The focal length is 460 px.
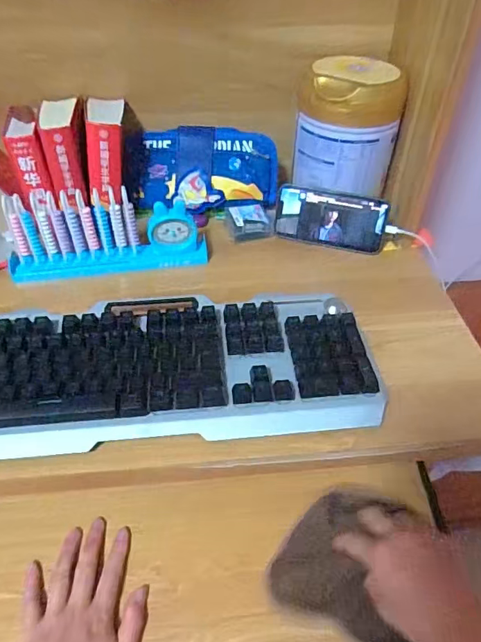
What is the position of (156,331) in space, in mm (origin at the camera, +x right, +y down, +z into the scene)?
(-86, 11, 470)

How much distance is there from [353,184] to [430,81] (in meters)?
0.141

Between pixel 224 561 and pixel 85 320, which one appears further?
pixel 224 561

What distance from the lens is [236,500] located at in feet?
1.926

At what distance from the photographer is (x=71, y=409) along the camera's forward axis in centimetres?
41.4

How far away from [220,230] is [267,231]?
6.6 cm

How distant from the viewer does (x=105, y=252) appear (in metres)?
0.591

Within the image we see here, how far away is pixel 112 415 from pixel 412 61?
0.525m

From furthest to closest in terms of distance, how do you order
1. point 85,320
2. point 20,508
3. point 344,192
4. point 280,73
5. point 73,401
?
point 280,73
point 344,192
point 20,508
point 85,320
point 73,401

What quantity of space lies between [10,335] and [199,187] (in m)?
0.327

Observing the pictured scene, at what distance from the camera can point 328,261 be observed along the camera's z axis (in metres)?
0.606

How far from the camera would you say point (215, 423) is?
42.0cm

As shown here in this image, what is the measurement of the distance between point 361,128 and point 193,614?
57.2 centimetres

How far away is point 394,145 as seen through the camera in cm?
61.4

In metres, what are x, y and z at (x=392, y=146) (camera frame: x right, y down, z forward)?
(0.202, -0.231, 0.613)

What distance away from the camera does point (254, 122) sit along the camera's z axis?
722 millimetres

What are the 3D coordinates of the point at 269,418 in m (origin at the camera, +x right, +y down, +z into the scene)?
(0.027, 0.090, 0.425)

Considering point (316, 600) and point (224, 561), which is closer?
point (316, 600)

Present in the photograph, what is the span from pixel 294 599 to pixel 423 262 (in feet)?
1.371

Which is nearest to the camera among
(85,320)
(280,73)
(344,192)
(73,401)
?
(73,401)

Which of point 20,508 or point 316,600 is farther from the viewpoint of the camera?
point 20,508

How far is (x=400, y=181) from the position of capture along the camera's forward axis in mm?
614

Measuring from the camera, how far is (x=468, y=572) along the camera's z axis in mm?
1131
